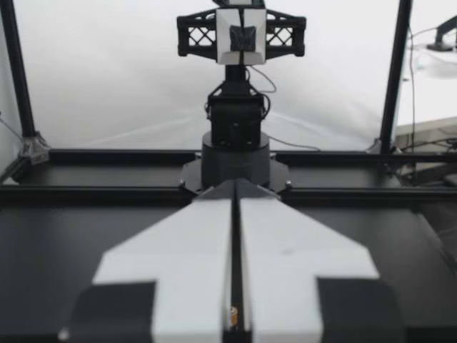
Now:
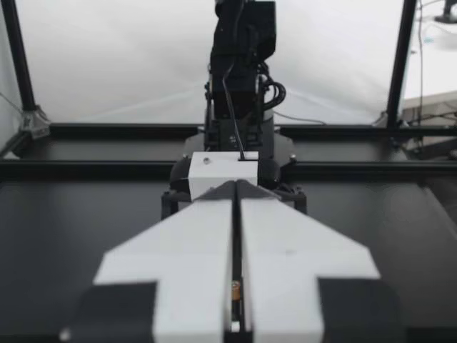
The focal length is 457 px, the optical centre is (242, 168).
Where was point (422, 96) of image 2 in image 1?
[414, 123]
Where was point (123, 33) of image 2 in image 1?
[122, 62]
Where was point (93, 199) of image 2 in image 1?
[91, 224]
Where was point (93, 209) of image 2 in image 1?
[91, 234]
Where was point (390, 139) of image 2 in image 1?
[383, 165]
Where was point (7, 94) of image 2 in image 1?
[7, 121]
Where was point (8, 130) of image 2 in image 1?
[8, 156]
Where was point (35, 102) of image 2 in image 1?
[35, 128]
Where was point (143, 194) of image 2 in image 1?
[140, 219]
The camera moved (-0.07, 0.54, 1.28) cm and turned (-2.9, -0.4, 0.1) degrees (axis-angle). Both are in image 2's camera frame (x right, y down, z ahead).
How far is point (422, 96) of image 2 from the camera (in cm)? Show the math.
Same point in image 1: (414, 123)
Lens distortion: small
Corrected for the turn = (414, 123) rotated by (2.9, 0.4, -0.1) degrees = (419, 99)
Shift in x = 419 − 422 = -3 px, too small to triangulate
Depth ≈ 98.9 cm
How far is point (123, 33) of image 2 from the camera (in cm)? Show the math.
Same point in image 1: (122, 62)
Lens distortion: small
Corrected for the turn = (122, 62) rotated by (2.9, 0.4, -0.1) degrees = (124, 38)
Shift in y = 38 − 33 = 5 px, too small to triangulate
Depth ≈ 84.8 cm
